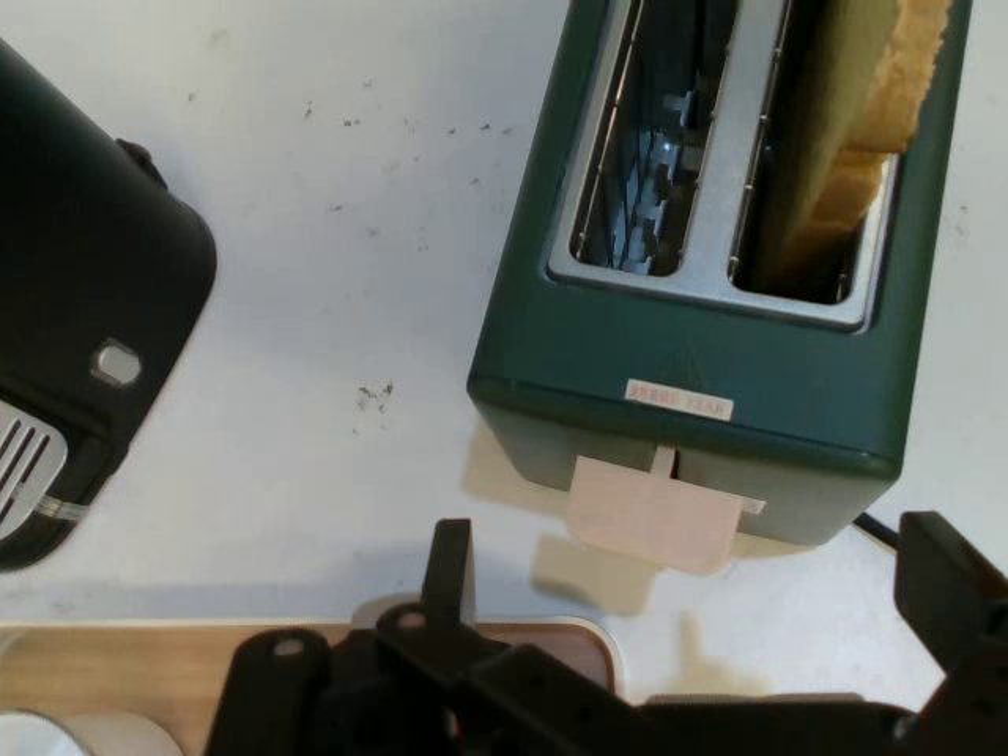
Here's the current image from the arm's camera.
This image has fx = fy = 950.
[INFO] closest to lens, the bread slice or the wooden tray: the bread slice
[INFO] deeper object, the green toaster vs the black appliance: the black appliance
